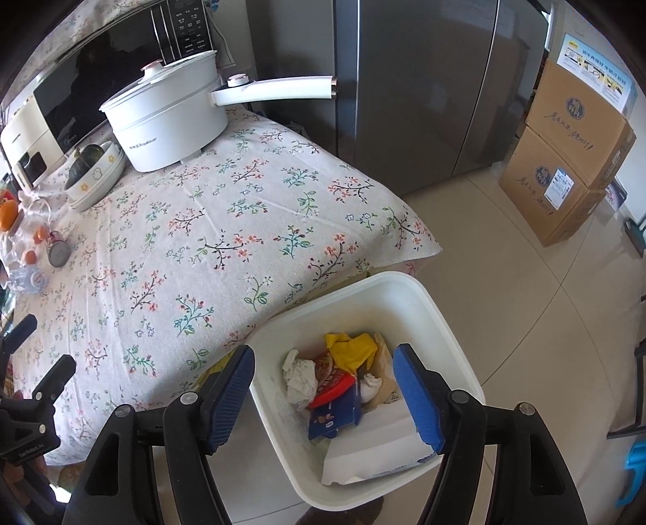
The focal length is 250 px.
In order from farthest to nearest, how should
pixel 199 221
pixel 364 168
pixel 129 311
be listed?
pixel 364 168 > pixel 199 221 > pixel 129 311

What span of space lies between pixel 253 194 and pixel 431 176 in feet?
1.869

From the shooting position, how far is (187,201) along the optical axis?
0.300m

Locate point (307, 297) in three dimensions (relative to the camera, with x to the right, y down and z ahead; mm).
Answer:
(-19, 14, 260)

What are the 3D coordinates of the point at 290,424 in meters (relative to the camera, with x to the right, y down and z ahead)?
(-0.043, 0.178, 0.278)

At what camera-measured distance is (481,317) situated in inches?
20.84

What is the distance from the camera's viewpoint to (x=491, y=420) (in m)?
0.062

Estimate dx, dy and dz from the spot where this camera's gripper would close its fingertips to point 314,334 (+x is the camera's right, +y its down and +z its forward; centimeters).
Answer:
(-1.5, 3.3, 20.9)

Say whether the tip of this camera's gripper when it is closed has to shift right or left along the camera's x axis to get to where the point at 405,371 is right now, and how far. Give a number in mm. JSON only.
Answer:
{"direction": "right", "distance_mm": 33}

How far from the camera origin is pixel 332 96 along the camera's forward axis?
303 mm

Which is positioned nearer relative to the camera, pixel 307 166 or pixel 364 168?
pixel 307 166

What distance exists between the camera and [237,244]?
0.842ft

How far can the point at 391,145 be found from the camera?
46.3 cm

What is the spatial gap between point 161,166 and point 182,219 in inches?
6.40

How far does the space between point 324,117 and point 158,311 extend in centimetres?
49.8

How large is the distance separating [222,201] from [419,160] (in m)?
0.500

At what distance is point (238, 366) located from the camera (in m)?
0.094

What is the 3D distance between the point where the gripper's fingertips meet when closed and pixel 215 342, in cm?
13.1

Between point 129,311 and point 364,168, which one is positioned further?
point 364,168

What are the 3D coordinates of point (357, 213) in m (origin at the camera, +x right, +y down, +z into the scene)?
(0.036, -0.078, 0.268)

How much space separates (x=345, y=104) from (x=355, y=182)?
0.219 metres

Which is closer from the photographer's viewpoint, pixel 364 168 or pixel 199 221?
pixel 199 221

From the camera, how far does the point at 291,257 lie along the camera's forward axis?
0.800ft

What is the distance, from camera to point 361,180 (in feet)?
0.973

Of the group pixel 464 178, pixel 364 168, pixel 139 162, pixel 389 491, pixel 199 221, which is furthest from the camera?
pixel 464 178

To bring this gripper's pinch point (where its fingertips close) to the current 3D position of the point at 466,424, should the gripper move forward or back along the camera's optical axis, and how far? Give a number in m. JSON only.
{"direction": "back", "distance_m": 0.071}

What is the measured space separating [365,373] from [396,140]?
18.62 inches
